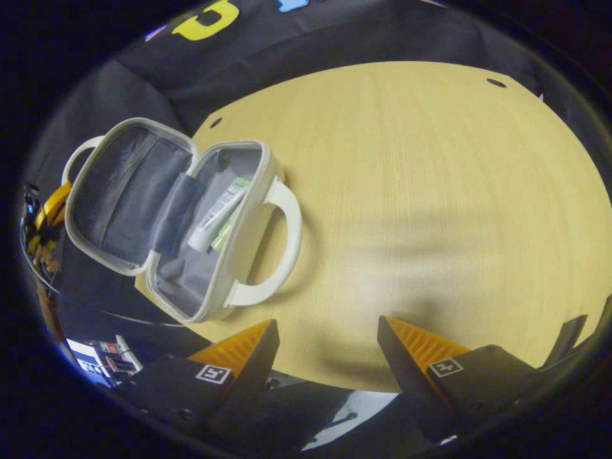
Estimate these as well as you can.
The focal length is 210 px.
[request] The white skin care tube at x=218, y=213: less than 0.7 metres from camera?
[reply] yes
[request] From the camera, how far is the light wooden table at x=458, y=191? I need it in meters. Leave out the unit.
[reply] 0.199
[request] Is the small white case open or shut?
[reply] Open
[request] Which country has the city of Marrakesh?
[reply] Morocco
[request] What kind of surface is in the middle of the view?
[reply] A light wooden tabletop
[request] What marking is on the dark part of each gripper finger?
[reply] Each one has a small square black-and-white marker on it.
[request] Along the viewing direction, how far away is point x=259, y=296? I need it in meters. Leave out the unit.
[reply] 0.197
